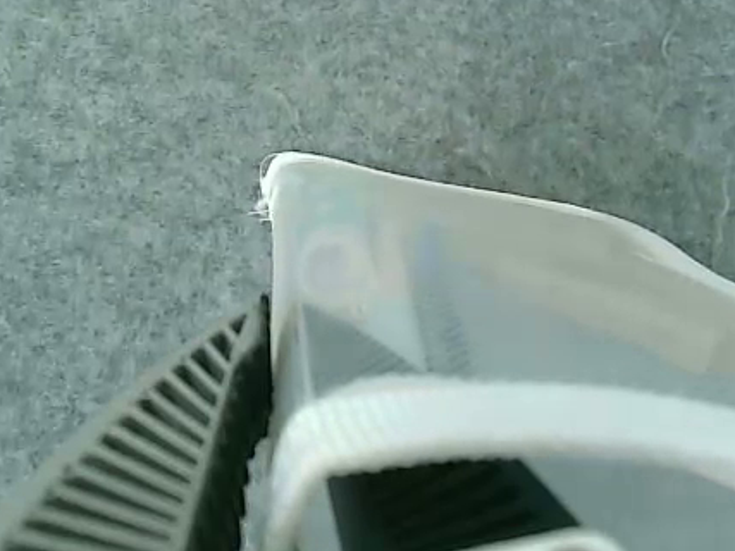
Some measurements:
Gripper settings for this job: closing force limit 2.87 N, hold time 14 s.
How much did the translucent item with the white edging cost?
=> The photo can't tell us its price.
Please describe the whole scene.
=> A translucent item with white fabric edging and a white strap lies over a mottled grey, felt-like surface. A dark ribbed gripper finger is beside its left edge, and another dark ribbed part shows beneath the strap. Loose white threads stick out at the item's upper left corner.
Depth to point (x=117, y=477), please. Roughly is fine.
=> 10 cm.
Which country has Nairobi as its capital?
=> Kenya
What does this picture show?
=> It shows a close-up of a ribbed dark gripper finger at the edge of a translucent, white-edged bag or pouch on a grey, felt-like surface.
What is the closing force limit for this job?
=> 2.87 N
